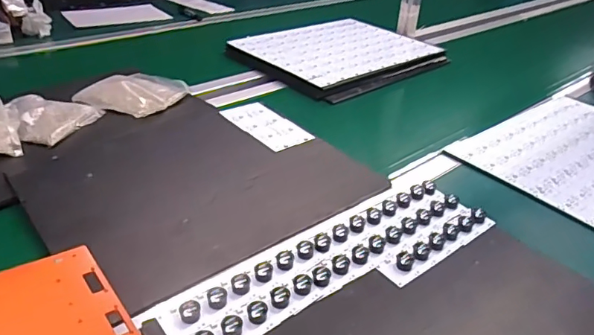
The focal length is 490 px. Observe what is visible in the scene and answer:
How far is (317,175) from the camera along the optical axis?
0.796m

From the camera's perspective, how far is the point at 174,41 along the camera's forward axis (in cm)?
145.0

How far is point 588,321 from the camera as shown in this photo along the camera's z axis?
1.830 ft

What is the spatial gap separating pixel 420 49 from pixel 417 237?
778mm

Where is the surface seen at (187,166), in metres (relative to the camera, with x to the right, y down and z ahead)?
(-0.176, -0.002, 0.783)

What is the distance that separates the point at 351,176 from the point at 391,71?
1.604 feet

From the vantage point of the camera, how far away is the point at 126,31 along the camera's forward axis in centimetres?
141.3

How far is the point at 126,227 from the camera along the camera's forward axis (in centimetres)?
64.6

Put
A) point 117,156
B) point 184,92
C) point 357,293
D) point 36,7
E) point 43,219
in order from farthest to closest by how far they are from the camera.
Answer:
point 36,7 > point 184,92 > point 117,156 > point 43,219 > point 357,293

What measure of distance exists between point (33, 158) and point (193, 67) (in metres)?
0.774

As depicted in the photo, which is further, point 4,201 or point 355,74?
point 355,74

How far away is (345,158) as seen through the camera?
0.835 meters

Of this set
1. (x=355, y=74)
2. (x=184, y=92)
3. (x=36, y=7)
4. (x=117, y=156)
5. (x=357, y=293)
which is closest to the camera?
(x=357, y=293)

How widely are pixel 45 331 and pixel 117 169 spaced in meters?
0.353

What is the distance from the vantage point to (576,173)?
0.840 meters

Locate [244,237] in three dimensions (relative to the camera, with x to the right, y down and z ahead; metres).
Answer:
(-0.072, 0.097, 0.675)

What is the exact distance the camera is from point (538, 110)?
41.82 inches

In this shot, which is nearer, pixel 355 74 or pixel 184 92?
pixel 184 92

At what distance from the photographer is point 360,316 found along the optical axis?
54.6cm

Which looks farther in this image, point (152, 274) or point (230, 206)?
point (230, 206)

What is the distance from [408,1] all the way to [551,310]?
1014 millimetres

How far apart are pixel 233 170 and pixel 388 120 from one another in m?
0.843

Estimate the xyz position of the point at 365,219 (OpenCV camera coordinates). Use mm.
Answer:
(96, 74, 689)
